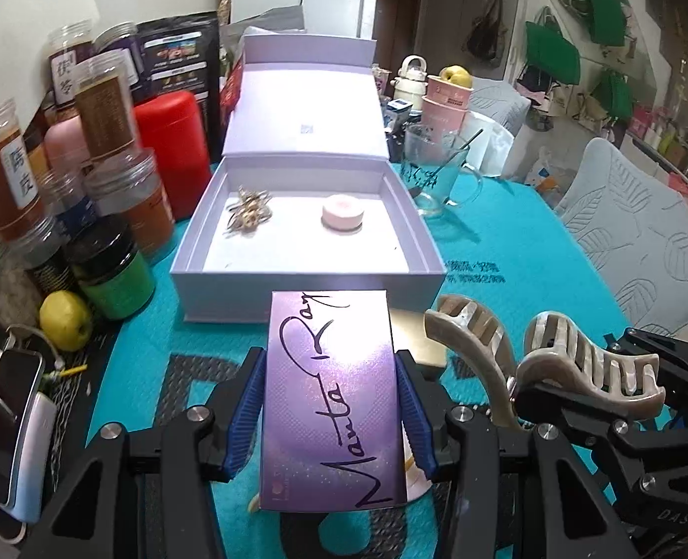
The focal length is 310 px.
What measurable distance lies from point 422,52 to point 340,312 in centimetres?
387.2

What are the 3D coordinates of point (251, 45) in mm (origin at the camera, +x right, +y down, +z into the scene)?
(-148, -392, 380)

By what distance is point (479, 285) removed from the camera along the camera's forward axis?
316 millimetres

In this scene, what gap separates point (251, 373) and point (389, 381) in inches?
1.96

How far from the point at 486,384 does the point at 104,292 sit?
0.283 meters

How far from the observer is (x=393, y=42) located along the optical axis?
2852 mm

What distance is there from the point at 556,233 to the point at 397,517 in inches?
18.90

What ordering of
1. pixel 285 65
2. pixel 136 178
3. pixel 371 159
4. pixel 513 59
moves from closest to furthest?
pixel 136 178 < pixel 371 159 < pixel 285 65 < pixel 513 59

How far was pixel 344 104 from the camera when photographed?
0.403 metres

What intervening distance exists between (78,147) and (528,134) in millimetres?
2365

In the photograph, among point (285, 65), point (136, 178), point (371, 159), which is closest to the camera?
point (136, 178)

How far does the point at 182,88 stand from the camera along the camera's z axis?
326mm

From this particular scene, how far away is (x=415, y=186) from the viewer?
373 mm

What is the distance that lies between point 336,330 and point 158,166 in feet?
0.980

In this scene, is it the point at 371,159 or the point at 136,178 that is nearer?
the point at 136,178

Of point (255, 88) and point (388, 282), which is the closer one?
point (388, 282)

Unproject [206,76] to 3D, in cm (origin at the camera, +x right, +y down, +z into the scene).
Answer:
(-19.7, -29.9, 33.9)

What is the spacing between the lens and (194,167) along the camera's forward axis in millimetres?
316

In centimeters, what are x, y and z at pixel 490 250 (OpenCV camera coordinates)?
(19.3, -3.8, 36.7)

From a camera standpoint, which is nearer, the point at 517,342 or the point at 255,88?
the point at 517,342

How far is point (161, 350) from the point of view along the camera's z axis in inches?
8.56

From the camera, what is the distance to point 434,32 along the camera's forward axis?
238.5 centimetres

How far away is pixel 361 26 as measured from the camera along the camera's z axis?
79.7cm
